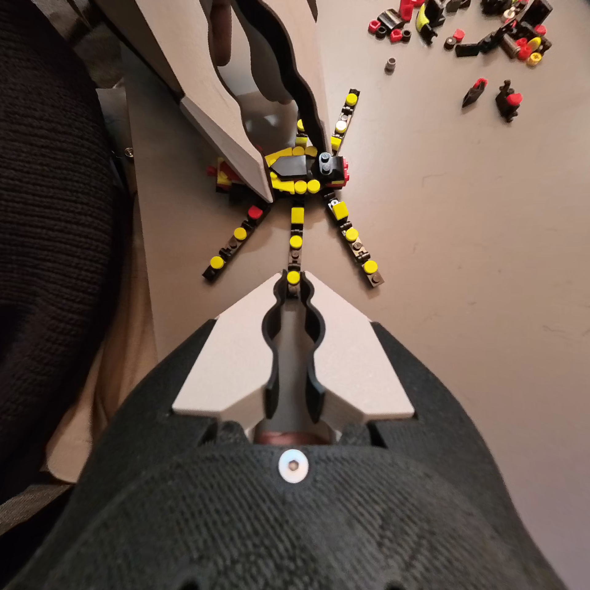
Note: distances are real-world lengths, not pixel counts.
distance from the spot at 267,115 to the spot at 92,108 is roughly 12.3 cm
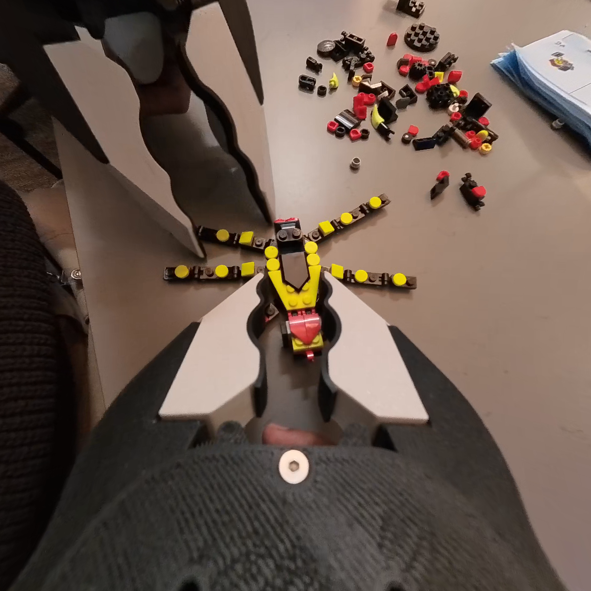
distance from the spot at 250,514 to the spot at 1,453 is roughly 14.8 cm
